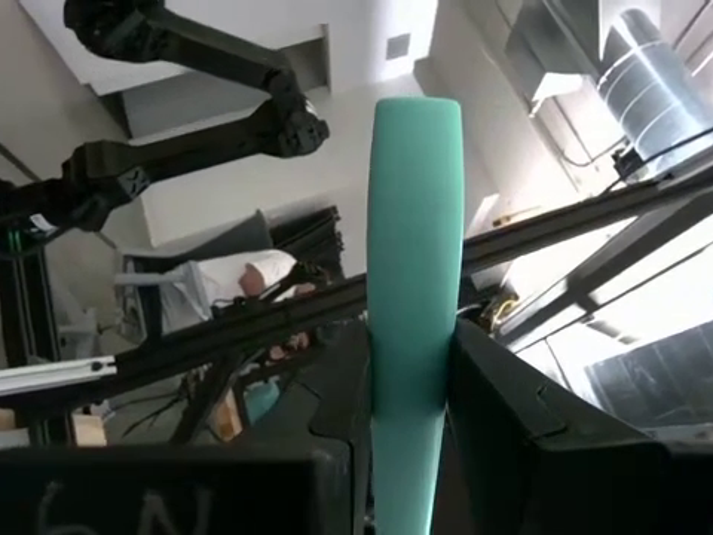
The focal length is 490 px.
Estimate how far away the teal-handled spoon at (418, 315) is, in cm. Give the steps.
Real size ≈ 1.7 cm
Opposite edges: (369, 315), (455, 315)
Size in pixels = 455 - 369 = 86 px
Distance = focal length * real size / size in pixels = 490 * 1.7 / 86 = 9.7 cm
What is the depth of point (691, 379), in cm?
239.6
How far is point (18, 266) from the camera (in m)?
0.58
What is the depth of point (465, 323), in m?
0.11
